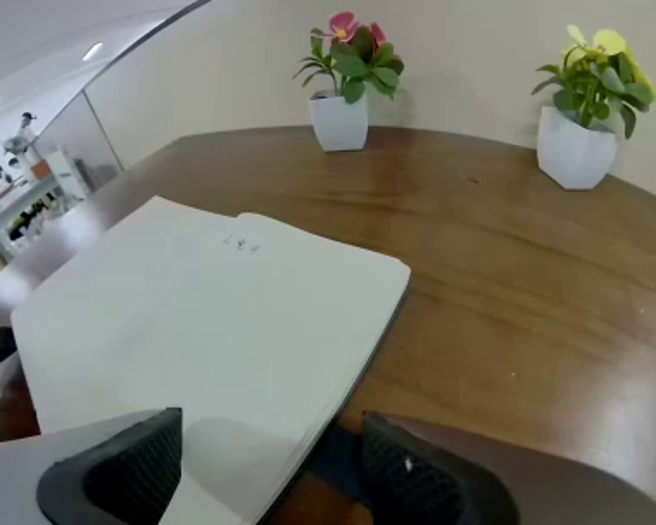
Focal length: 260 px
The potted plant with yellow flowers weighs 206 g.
How far is the spot at x=123, y=297 to the notebook at x=202, y=315 in mm? -> 82 mm
Depth estimate for the spot at x=316, y=506, please. Use mm. -> Looks like 79 mm.
Range to the spot at x=123, y=297 in mm? -> About 158 mm from the camera.
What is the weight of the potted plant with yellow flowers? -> The potted plant with yellow flowers weighs 206 g.
Estimate the distance that separates the spot at x=318, y=480 and the spot at x=425, y=244. Use mm. -> Looks like 157 mm.
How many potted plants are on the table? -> There are two potted plants on the table.
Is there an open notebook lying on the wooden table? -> Yes, an open notebook is lying on the table.
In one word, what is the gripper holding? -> Nothing
